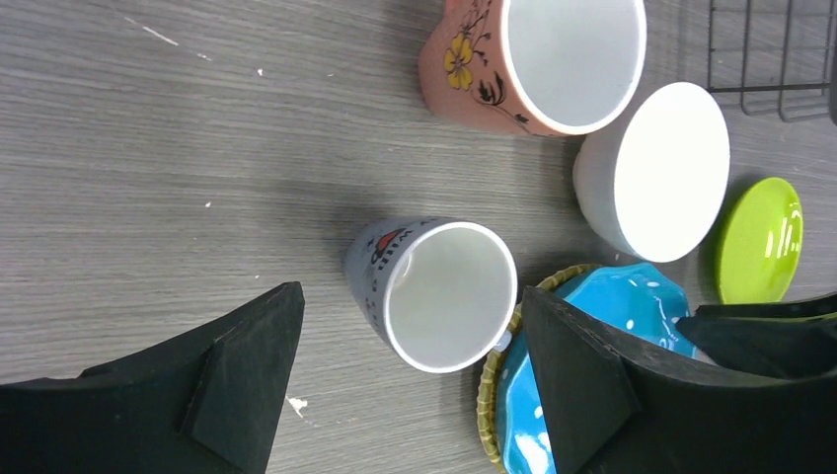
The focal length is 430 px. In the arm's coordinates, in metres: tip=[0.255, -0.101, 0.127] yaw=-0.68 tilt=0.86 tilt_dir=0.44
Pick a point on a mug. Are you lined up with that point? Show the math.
Mug: at (435, 290)
Where the gripper would land if lowered vertically: (377, 275)
Gap right in the image ≈ 0.051 m
Gap up in the image ≈ -0.022 m
Image right, in the arm's axes = (cos(yaw), sin(yaw)) = (cos(-0.68), sin(-0.68)) = (0.778, -0.629)
Image up, in the arm's axes = (-sin(yaw), cos(yaw)) = (0.629, 0.778)
Move = gap right · image right + gap up · image up = 0.051 · (0.778, -0.629) + (-0.022) · (0.629, 0.778) = (0.026, -0.049) m
New position = tip + move = (0.255, -0.101) + (0.026, -0.049) = (0.281, -0.150) m
Distance to move = √(0.026² + (-0.049)²) = 0.055 m
Lined up (within 0.02 m)? 0.055 ≥ 0.02, so no
